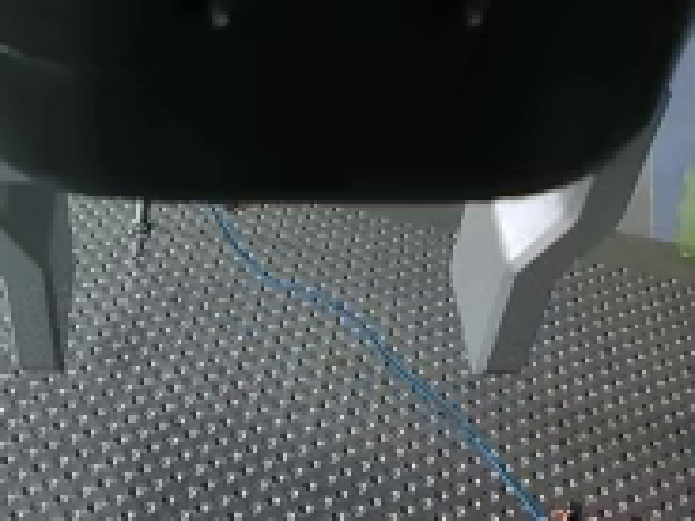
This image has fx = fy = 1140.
The point at (666, 126) has a depth from the camera of 1213 mm.
The point at (304, 269) has a depth from the camera of 904 mm.
The point at (47, 466) has a depth from the camera of 666 mm.
